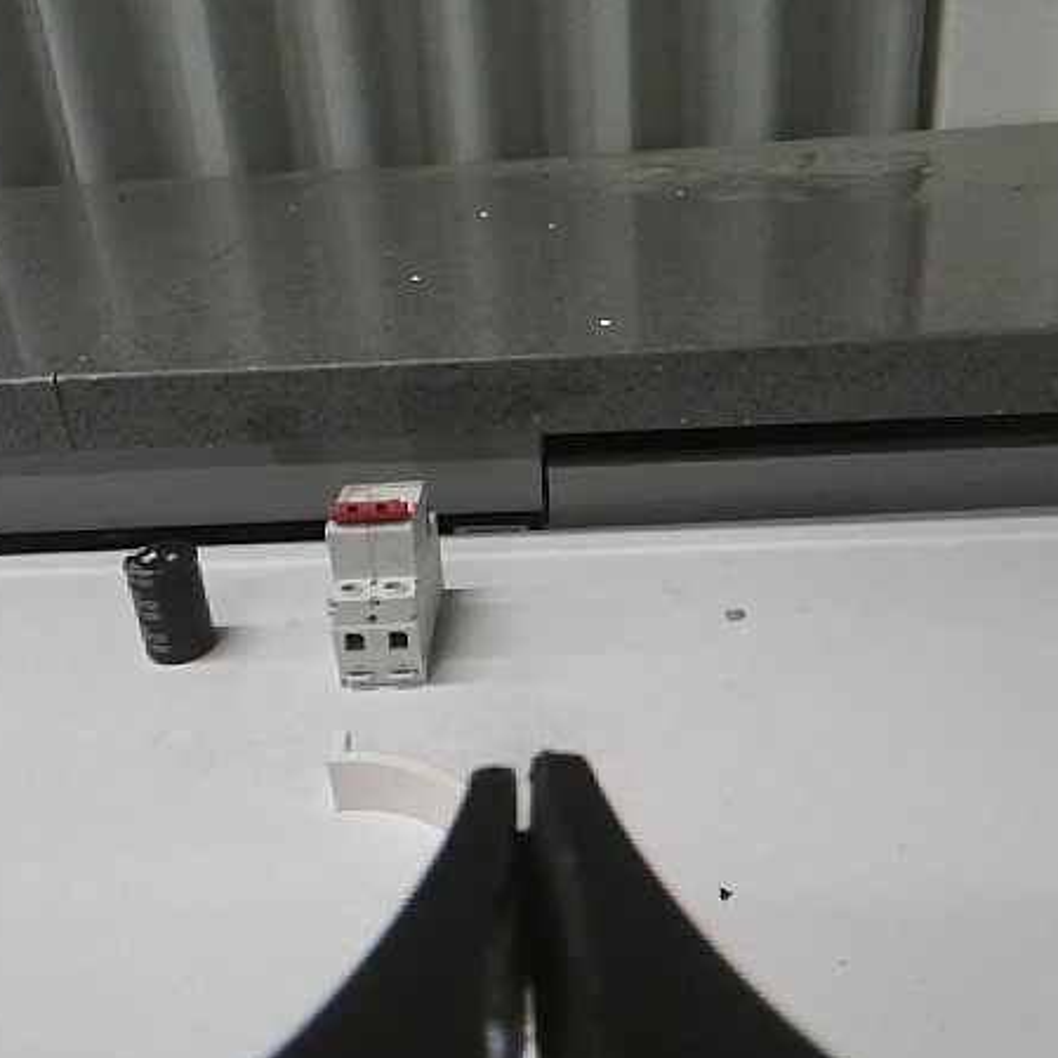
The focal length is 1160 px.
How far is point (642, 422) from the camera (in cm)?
54.5
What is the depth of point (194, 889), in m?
0.38
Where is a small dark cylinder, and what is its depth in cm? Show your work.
Location: (166, 583)
Endpoints: (155, 542), (187, 661)
Span in pixels = √((187 - 155)² + (661 - 542)²) = 123 px
Physical span ≈ 5.2 cm
Depth = focal length × physical span / span in pixels = 1160 × 5.2 / 123 = 49.0 cm
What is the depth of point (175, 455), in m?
0.57
